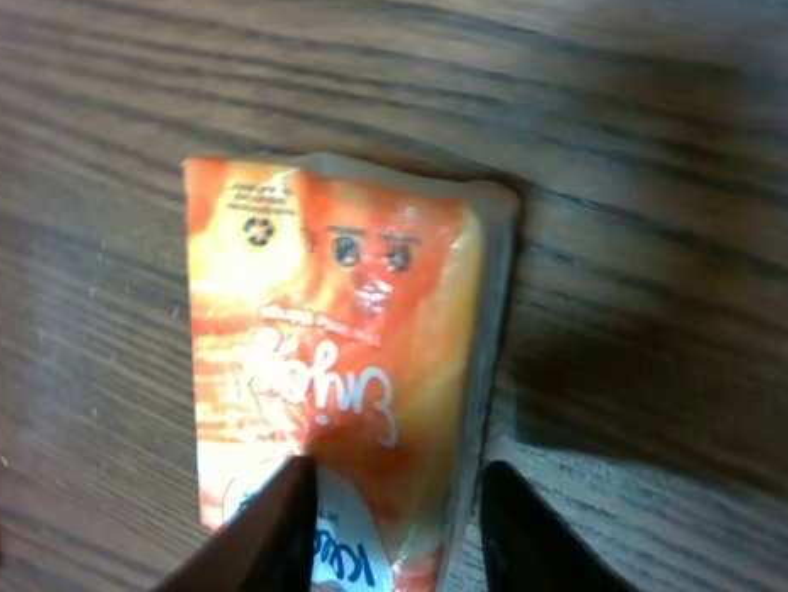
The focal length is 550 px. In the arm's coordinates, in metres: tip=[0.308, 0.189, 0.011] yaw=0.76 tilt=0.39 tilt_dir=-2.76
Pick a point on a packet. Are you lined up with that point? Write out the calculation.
Packet: at (349, 253)
Spot straight below the gripper: (402, 486)
Gap right in the picture ≈ -0.008 m
Gap up in the picture ≈ 0.041 m
Picture right, in the arm's axes = (cos(yaw), sin(yaw)) = (cos(0.76), sin(0.76)) = (0.725, 0.689)
Picture up, in the arm's axes = (-sin(yaw), cos(yaw)) = (-0.689, 0.725)
Move = gap right * picture right + gap up * picture up = -0.008 * (0.725, 0.689) + 0.041 * (-0.689, 0.725) = (-0.034, 0.024) m
New position = tip + move = (0.308, 0.189) + (-0.034, 0.024) = (0.274, 0.213) m
Distance to move = sqrt((-0.034)^2 + 0.024^2) = 0.042 m
Lined up (within 0.02 m)? 0.042 >= 0.02, so no
